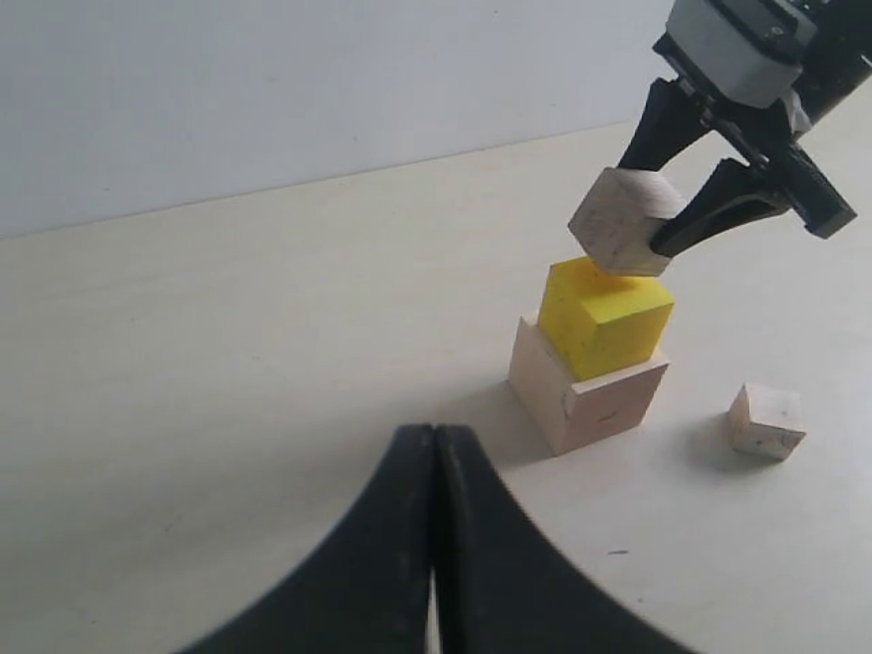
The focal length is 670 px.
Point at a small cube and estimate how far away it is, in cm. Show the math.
Location: (765, 414)
Edges: (761, 454), (773, 390)
Span in the image = √((773 - 761)² + (454 - 390)²) = 65 px
Physical span ≈ 5.0 cm
Depth = focal length · physical span / span in the image = 670 · 5.0 / 65 = 51.5 cm
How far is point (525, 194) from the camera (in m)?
0.743
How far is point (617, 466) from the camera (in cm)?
50.7
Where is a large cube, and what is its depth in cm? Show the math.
Location: (577, 414)
Edges: (509, 375), (644, 412)
Span in the image = √((644 - 509)² + (412 - 375)²) = 140 px
Physical span ≈ 10.7 cm
Depth = focal length · physical span / span in the image = 670 · 10.7 / 140 = 51.2 cm
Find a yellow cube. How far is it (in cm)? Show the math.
Location: (604, 320)
Edges: (541, 305), (658, 341)
Span in the image = √((658 - 541)² + (341 - 305)²) = 122 px
Physical span ≈ 8.3 cm
Depth = focal length · physical span / span in the image = 670 · 8.3 / 122 = 45.6 cm
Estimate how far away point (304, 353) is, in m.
0.569
